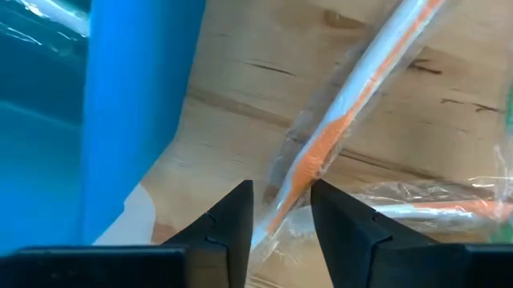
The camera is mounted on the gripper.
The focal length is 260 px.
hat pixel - hat not found
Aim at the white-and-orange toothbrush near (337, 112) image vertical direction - up
